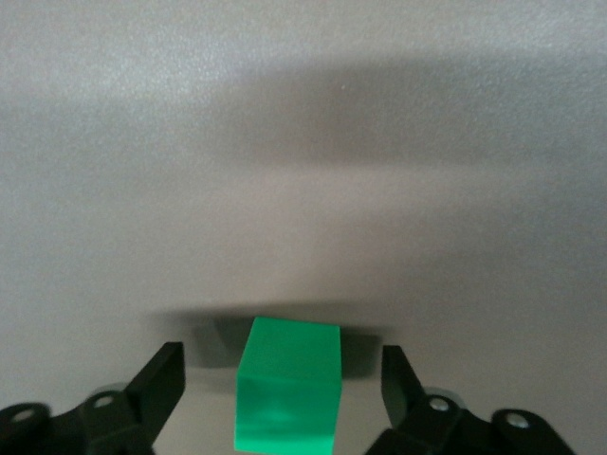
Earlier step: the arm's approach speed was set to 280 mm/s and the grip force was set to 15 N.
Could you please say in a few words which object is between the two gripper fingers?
A green block

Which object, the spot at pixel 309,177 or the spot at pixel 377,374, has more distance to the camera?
The spot at pixel 377,374, it's more distant.

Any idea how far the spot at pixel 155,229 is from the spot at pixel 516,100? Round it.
Roughly 13 centimeters in a straight line.

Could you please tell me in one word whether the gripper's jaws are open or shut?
Open

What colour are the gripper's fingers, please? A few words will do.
Black

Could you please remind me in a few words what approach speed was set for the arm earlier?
280 mm/s

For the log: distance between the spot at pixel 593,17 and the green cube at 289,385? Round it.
They're about 15 centimeters apart.

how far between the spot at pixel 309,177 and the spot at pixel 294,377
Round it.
Estimated: 7 centimeters.

